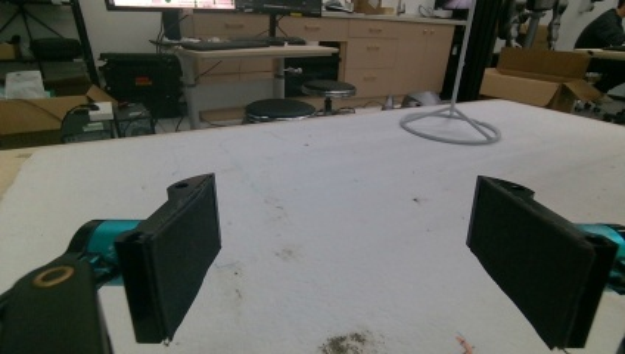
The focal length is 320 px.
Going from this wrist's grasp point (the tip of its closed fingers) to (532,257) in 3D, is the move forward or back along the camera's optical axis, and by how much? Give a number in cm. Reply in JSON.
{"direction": "back", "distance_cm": 3.9}

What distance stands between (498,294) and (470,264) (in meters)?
0.025

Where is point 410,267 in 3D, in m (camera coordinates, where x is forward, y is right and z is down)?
(0.199, 0.061, 0.056)

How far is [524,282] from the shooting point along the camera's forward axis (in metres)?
0.078

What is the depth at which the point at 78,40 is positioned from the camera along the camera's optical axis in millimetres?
2294

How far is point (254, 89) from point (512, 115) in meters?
1.580

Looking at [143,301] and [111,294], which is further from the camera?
[111,294]

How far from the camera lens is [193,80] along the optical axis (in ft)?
5.556

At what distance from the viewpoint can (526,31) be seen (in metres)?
2.185

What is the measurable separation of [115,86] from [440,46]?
8.557 ft

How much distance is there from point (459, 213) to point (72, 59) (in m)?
2.916

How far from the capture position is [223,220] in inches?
9.33

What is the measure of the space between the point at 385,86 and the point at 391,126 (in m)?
2.353

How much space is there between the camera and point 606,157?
392 mm

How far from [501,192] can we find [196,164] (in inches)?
11.48

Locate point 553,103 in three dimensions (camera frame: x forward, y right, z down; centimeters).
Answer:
(154.0, 116.9, -35.5)

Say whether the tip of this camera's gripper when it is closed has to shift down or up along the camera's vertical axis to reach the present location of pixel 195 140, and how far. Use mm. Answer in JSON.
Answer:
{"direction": "up", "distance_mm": 51}

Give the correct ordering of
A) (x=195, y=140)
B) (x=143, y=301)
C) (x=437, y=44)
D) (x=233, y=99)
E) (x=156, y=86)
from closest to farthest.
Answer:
(x=143, y=301) < (x=195, y=140) < (x=233, y=99) < (x=156, y=86) < (x=437, y=44)

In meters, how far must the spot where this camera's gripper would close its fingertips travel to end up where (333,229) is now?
0.122

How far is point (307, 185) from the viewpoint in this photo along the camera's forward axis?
291 mm

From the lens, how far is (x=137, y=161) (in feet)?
1.067

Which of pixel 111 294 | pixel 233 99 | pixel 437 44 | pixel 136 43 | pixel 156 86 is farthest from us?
pixel 437 44

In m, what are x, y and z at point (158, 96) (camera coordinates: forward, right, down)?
(2.268, -1.098, -0.573)

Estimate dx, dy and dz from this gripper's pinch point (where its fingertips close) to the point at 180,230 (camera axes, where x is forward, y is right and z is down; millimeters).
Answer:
(-39, -41, 5)

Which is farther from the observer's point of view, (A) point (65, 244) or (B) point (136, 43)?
(B) point (136, 43)

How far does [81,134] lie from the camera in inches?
51.03
